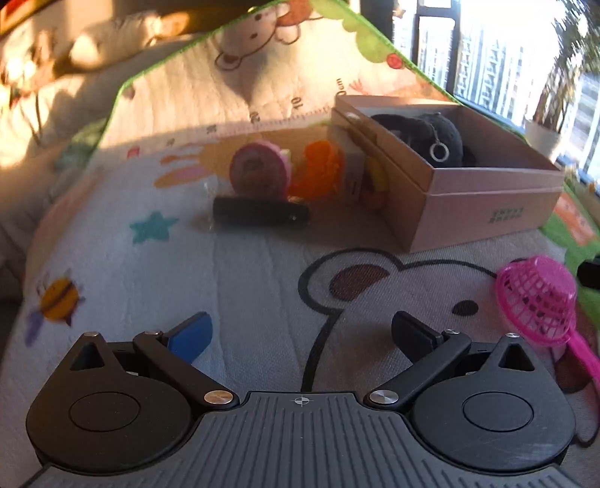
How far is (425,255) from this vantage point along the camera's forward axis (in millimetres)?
193

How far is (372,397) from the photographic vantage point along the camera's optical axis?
0.061m

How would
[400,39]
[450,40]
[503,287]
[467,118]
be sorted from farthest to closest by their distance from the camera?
[400,39], [450,40], [467,118], [503,287]

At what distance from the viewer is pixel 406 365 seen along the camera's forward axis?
0.134m

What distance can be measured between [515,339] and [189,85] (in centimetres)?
72.9

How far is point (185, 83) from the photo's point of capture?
21.85 inches

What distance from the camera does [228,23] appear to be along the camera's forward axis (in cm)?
47.7

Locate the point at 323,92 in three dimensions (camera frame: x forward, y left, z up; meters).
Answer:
(0.547, -0.051, 0.341)

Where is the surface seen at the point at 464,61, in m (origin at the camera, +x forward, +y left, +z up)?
(1.947, -1.616, 1.841)

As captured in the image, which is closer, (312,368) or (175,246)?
(312,368)

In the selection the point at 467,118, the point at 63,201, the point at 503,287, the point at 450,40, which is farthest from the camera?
the point at 450,40

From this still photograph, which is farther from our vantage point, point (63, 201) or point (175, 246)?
point (63, 201)

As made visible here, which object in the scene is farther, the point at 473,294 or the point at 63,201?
the point at 63,201

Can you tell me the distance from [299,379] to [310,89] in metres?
0.584

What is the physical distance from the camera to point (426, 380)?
0.218 feet

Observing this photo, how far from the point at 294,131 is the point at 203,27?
0.922 m

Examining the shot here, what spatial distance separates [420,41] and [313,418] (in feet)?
11.858

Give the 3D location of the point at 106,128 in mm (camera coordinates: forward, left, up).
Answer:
(565, 516, 317)

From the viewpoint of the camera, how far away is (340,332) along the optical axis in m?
0.151

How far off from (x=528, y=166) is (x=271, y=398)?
33.3 centimetres

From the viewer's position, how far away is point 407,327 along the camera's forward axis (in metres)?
0.117

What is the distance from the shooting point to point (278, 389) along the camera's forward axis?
4.98 inches

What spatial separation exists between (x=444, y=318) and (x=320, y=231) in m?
0.111
